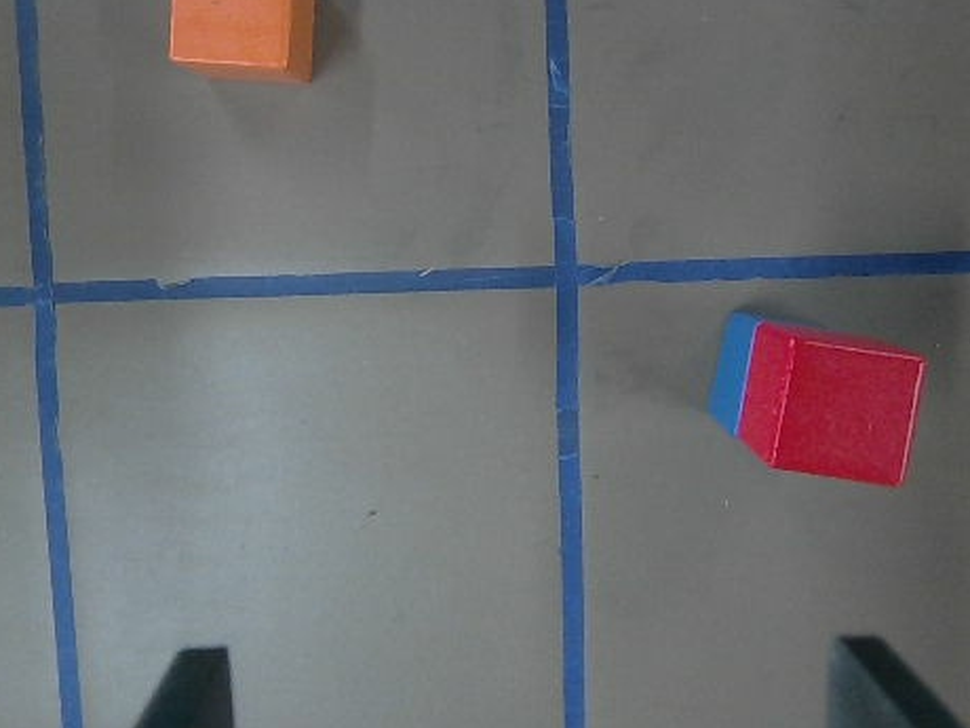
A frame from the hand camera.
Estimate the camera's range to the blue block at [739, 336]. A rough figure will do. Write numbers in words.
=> Four hundred twenty millimetres.
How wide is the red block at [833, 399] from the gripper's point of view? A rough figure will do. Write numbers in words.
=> Sixty millimetres.
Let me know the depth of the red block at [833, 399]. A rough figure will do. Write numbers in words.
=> Three hundred fifty-two millimetres.
